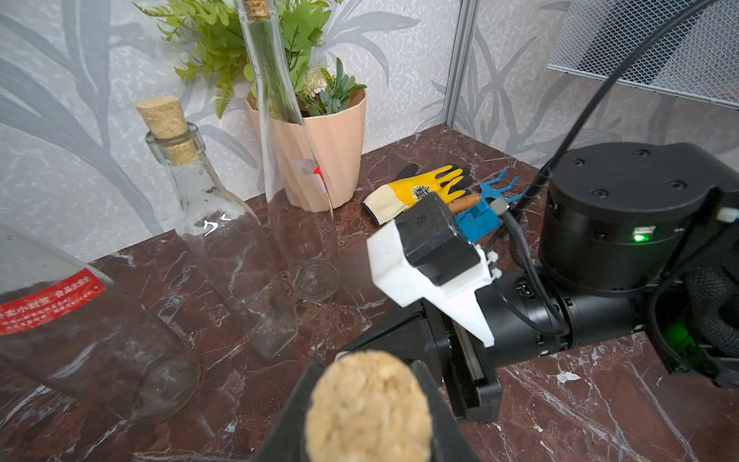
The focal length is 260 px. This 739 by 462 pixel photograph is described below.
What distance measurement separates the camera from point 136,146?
41.3 centimetres

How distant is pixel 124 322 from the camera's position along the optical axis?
0.213 m

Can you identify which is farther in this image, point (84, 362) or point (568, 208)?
point (84, 362)

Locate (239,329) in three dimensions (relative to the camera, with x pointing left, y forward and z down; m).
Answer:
(0.173, 0.348, 0.125)

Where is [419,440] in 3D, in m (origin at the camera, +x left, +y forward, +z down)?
(-0.012, 0.061, 0.046)

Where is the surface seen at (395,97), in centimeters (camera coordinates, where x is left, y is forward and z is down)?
(-7.3, 68.7, -32.7)

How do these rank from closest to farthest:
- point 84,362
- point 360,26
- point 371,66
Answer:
1. point 84,362
2. point 360,26
3. point 371,66

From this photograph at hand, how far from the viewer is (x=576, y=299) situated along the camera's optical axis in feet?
0.528

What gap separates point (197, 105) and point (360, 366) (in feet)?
1.706

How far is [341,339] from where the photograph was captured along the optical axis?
0.340 meters

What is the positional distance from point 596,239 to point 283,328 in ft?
0.987

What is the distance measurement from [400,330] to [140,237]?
53.6cm

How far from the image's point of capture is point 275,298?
0.277 m

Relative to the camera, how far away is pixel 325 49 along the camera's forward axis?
20.43 inches

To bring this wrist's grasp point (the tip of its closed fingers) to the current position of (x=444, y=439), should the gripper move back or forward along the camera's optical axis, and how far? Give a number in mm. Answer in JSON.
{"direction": "back", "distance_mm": 34}

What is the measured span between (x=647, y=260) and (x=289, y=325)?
1.046ft

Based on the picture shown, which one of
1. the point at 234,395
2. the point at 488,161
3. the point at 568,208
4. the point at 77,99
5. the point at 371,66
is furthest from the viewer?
the point at 488,161

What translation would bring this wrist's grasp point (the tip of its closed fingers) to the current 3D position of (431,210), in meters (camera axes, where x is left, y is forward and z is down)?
(-0.029, 0.025, -0.059)

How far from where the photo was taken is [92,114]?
36.7 cm

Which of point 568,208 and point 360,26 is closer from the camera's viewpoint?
point 568,208

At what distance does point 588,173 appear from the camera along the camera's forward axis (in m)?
0.134

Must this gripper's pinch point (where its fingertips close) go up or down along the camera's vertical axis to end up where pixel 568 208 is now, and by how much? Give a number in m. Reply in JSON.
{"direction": "up", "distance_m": 0.061}

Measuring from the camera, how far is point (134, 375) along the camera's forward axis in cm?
23.0

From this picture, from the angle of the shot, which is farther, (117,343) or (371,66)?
(371,66)

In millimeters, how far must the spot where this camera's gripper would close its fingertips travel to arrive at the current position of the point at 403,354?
83

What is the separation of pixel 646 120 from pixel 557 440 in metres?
0.585

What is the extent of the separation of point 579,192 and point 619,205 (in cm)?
1.6
